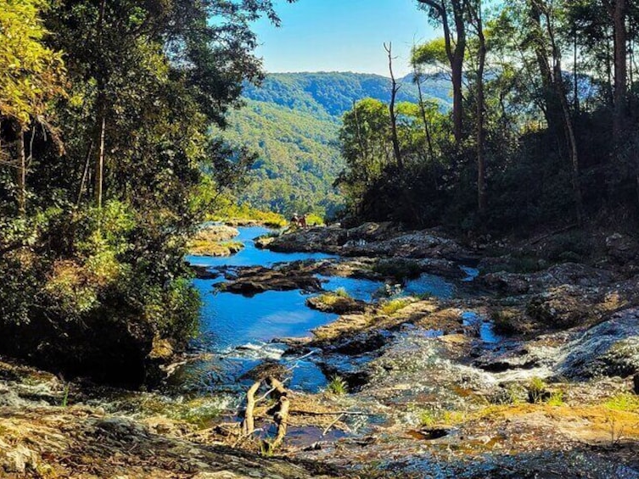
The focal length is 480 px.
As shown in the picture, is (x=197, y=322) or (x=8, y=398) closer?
(x=8, y=398)

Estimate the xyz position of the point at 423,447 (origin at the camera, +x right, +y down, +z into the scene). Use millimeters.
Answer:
(1152, 2312, 5382)

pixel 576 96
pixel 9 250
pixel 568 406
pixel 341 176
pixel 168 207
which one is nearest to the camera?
pixel 568 406

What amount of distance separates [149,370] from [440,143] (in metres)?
34.0

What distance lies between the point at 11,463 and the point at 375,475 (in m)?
2.98

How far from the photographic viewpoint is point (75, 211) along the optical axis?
9.62 m

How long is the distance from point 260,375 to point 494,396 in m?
4.70

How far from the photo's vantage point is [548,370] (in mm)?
9324

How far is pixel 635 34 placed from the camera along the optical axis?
86.8 ft

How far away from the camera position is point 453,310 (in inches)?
583

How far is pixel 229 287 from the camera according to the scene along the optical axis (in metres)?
19.1

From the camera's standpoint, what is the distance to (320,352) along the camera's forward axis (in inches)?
473

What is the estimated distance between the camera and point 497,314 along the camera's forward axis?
13406mm

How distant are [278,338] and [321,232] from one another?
78.5 feet

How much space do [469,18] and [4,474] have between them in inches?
1221

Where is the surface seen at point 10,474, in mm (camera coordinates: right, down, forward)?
(-1777, 1352, 2803)

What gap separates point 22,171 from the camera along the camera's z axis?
8.90 m

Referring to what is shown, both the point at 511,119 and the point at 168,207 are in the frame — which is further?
the point at 511,119

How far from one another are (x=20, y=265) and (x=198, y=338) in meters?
5.58

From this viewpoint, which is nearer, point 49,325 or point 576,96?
point 49,325

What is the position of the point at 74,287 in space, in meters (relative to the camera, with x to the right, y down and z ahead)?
(-4.41, 0.87, 8.75)

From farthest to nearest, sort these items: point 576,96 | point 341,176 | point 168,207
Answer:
point 341,176 > point 576,96 > point 168,207

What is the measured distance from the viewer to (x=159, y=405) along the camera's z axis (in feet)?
27.5
